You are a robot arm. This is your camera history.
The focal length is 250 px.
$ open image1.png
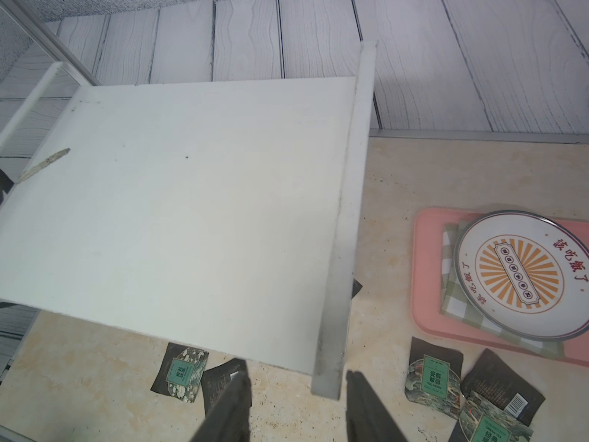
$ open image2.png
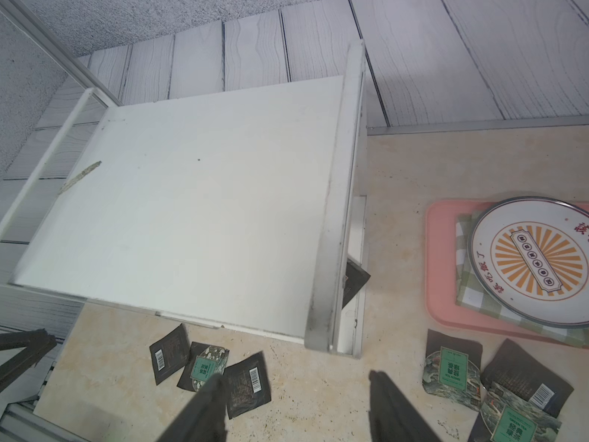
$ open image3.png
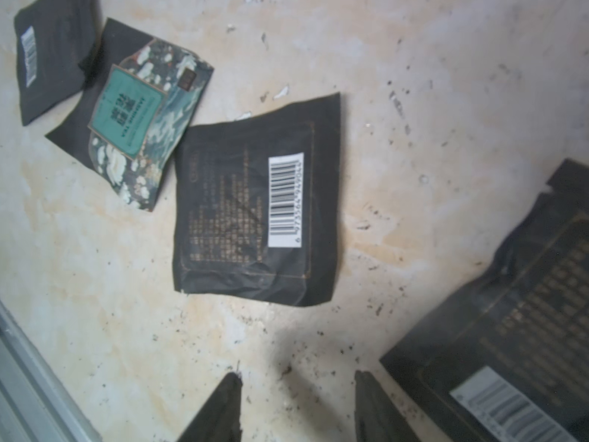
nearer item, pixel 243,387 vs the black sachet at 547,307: The black sachet at 547,307.
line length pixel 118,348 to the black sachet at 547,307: 19.6 cm.
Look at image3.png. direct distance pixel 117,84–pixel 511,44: 18.1 cm.
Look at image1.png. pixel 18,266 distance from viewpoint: 18.5 cm.
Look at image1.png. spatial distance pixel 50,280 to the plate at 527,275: 58.6 cm.
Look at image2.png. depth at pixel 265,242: 16.5 cm.
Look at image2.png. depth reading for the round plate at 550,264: 37.5 cm.
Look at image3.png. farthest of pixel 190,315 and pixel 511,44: Pixel 190,315.
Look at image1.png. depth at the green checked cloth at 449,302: 39.5 cm.
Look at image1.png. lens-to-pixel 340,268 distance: 11.3 cm.
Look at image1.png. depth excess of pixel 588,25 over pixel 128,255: 20.4 cm.
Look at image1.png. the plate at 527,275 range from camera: 39.1 cm.
